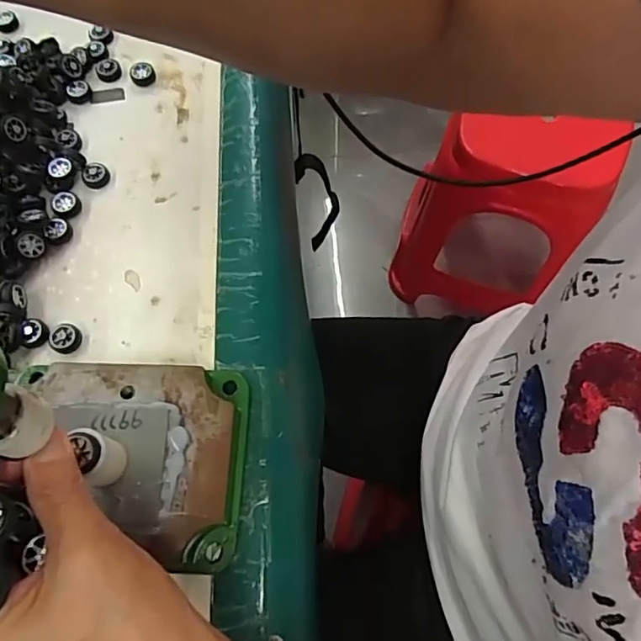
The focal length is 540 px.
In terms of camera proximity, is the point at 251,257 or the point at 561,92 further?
the point at 251,257

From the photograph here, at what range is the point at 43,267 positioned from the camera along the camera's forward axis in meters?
0.385

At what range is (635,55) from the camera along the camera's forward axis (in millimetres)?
208

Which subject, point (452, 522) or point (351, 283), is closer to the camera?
point (452, 522)

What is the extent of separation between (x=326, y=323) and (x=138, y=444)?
0.364 metres

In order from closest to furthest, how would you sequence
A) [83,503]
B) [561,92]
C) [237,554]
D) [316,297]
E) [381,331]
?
[83,503], [561,92], [237,554], [381,331], [316,297]

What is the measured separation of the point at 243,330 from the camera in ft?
1.194

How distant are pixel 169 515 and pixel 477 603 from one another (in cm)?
23.8

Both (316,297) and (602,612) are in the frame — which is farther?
(316,297)

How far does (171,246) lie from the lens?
0.389 metres

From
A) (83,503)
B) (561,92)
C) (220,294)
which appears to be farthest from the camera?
(220,294)

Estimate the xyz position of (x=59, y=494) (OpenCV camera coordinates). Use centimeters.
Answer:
(-10.2, 6.8, 21.1)

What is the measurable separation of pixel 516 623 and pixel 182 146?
1.369 feet

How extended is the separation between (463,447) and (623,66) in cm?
26.6

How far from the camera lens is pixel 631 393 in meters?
0.216

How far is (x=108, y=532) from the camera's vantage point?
0.205 meters

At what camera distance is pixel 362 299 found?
1.255 metres

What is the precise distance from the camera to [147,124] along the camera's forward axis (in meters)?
0.423

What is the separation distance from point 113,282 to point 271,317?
0.114 meters

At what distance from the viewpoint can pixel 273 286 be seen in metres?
0.389

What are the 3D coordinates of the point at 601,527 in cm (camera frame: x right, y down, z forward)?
(11.7, 8.7, 22.6)

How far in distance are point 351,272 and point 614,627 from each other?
1063mm

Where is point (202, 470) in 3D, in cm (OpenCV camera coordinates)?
(-6.6, 8.4, 30.0)
